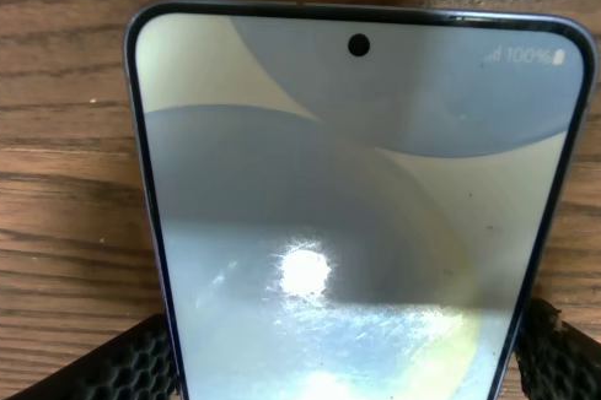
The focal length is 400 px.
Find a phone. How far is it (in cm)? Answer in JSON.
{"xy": [358, 129], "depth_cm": 6.8}
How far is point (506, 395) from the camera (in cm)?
10.6
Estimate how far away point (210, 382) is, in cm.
9.4
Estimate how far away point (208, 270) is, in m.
0.08
